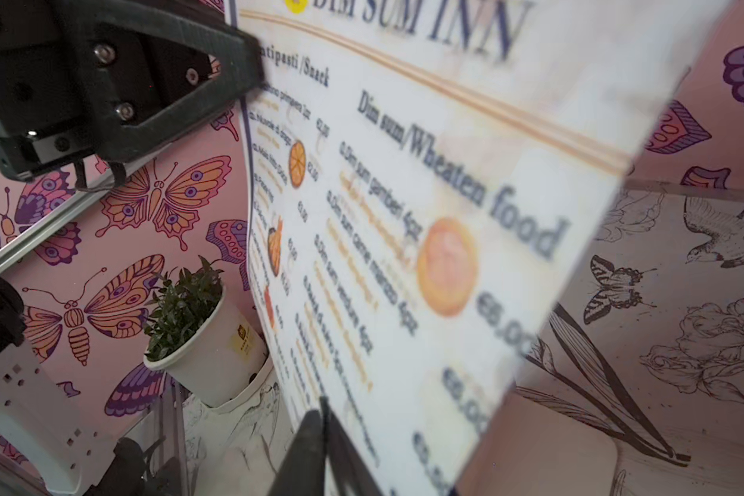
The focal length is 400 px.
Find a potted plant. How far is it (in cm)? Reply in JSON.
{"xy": [207, 347], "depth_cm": 63.6}
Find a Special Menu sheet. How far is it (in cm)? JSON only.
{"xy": [481, 44], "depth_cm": 5.1}
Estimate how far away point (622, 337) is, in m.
0.406
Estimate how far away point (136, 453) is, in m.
0.543
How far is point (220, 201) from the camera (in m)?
0.836
